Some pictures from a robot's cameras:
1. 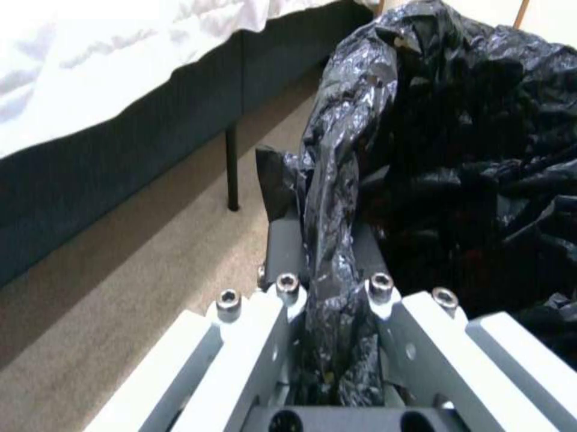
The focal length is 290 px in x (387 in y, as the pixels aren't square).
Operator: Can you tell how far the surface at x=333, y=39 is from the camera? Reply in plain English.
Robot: Looks like 35.9 inches.
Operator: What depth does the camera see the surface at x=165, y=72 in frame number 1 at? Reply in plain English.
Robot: Somewhere near 12.9 inches.
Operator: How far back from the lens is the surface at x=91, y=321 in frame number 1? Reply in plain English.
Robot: Approximately 18.8 inches.
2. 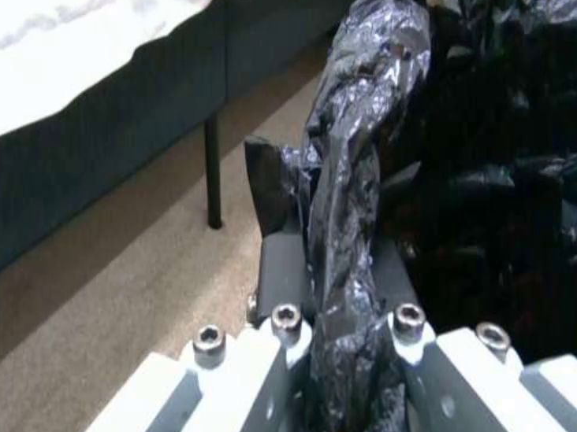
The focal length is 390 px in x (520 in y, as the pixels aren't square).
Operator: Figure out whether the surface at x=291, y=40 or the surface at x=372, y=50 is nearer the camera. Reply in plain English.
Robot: The surface at x=372, y=50 is nearer the lens.
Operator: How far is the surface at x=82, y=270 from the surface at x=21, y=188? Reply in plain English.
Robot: Just about 11.4 inches.
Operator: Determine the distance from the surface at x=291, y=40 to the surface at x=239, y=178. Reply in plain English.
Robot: 9.1 inches
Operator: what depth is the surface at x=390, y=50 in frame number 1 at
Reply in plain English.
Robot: About 5.4 inches.
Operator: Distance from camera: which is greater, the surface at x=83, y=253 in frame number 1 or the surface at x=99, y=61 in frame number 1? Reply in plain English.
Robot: Looks like the surface at x=83, y=253 in frame number 1.
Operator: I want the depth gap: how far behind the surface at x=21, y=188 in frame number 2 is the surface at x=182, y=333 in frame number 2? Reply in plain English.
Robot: About 8.7 inches further away.
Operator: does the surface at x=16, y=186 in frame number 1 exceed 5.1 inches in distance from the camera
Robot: Yes
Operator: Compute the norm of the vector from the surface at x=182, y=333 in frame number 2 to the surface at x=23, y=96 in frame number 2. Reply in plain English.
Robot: Looks like 13.7 inches.
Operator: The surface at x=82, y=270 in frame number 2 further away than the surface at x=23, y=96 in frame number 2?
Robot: Yes
